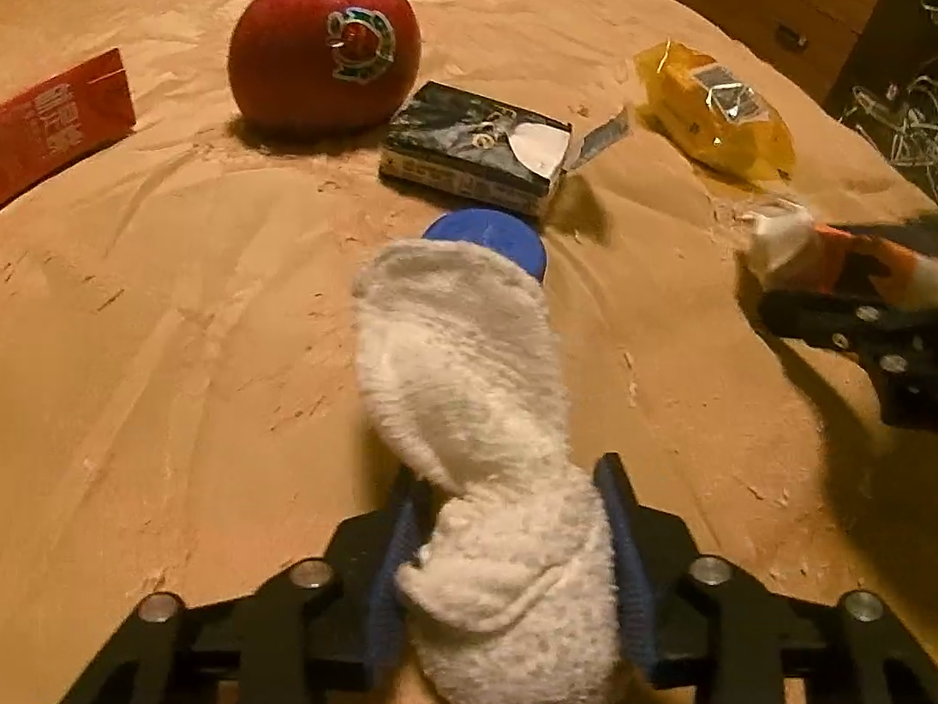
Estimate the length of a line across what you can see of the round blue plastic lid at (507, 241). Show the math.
True size ≈ 3.4 cm
Edge pixels: (441, 217), (546, 256)
Size in pixels = √((546 − 441)² + (256 − 217)²) = 112 px
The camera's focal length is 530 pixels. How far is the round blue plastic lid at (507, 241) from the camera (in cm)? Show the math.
Depth = focal length × true size / size in pixels = 530 × 3.4 / 112 = 16.1 cm
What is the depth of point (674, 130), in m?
0.25
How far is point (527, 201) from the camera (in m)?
0.17
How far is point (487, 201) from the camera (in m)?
0.17
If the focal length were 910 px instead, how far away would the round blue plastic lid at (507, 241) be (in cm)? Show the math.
Depth = focal length × true size / size in pixels = 910 × 3.4 / 112 = 27.6 cm
